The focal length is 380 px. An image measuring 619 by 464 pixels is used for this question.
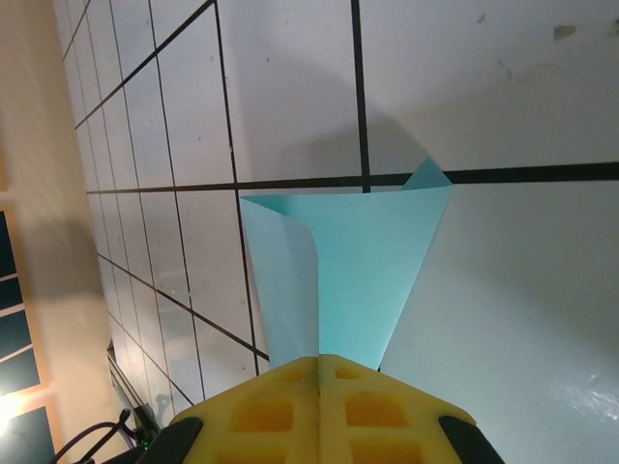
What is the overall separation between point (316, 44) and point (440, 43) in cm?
5.6

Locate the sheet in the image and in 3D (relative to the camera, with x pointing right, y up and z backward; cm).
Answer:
(373, 261), at (2.1, -0.8, -12.5)

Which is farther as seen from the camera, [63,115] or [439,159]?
[63,115]

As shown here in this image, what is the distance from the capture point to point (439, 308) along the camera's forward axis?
0.407 feet

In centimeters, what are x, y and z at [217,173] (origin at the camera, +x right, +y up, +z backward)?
(-5.6, 3.8, -23.3)

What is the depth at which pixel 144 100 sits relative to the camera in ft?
1.033

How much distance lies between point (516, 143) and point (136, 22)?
0.311 metres

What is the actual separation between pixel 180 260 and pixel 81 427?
615 mm

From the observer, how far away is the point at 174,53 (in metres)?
0.252

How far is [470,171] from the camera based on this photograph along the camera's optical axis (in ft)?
0.354

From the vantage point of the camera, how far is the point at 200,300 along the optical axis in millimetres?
292

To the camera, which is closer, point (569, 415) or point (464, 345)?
point (569, 415)

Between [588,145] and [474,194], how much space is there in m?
0.029

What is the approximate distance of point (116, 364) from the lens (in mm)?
665

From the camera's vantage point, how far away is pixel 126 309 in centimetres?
51.8

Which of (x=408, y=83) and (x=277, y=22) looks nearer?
(x=408, y=83)

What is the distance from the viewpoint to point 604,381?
9.1cm

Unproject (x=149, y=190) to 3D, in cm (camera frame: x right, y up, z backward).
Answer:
(-14.5, 4.1, -34.6)
